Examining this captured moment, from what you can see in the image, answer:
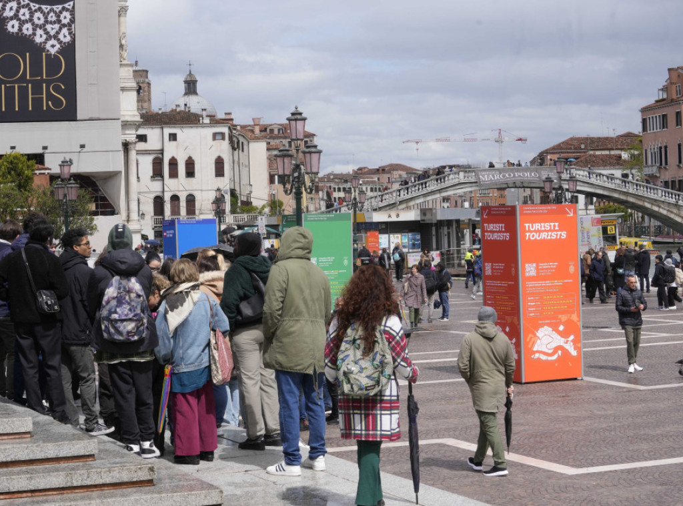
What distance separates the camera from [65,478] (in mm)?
6223

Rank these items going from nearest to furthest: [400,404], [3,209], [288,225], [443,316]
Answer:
[400,404] < [288,225] < [443,316] < [3,209]

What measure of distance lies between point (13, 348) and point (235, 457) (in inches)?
116

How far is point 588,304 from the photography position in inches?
1148

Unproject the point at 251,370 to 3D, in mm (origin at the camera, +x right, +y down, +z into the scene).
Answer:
(-776, 1004, 8492)

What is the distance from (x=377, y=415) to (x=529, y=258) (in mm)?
7787

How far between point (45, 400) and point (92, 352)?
122 cm

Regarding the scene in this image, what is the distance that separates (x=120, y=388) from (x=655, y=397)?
704 cm

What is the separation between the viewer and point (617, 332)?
66.6 feet

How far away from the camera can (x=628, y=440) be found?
948cm

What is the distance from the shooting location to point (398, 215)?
5347 cm

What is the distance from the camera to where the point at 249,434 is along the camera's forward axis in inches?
330

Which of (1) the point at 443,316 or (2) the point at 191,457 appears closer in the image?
(2) the point at 191,457

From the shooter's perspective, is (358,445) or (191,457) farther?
(191,457)

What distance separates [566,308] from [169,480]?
848 centimetres

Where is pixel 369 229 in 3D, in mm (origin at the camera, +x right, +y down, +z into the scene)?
(1397, -1134, 48781)

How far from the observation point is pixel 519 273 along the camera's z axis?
534 inches

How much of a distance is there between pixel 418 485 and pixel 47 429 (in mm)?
2739

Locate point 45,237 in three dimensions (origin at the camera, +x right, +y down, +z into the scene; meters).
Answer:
(-2.65, -0.13, 8.84)

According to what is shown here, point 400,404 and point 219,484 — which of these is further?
point 400,404

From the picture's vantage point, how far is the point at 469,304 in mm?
30328

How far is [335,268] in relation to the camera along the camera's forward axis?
16.6 meters

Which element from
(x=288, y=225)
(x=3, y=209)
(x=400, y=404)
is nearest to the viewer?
(x=400, y=404)
